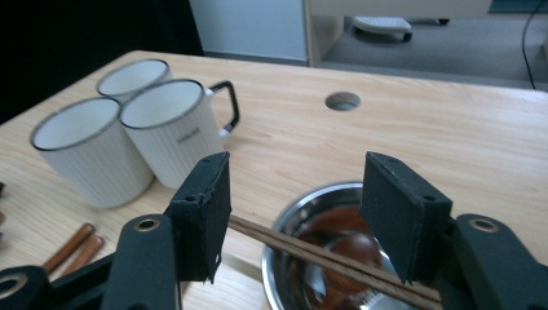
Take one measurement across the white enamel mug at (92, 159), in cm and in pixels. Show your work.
True size ≈ 12.1 cm
Edges: (67, 108), (116, 206)
Apparent size = √((116 − 67)² + (206 − 108)²) = 110 px
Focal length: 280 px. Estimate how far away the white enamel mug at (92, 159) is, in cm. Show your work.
Distance from the camera = focal length × true size / apparent size = 280 × 12.1 / 110 = 30.8 cm
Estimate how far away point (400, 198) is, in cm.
7.7
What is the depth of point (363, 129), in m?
0.351
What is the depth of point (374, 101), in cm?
39.0
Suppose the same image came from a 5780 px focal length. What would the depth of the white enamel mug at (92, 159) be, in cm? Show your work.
Distance from the camera = focal length × true size / apparent size = 5780 × 12.1 / 110 = 635.8 cm
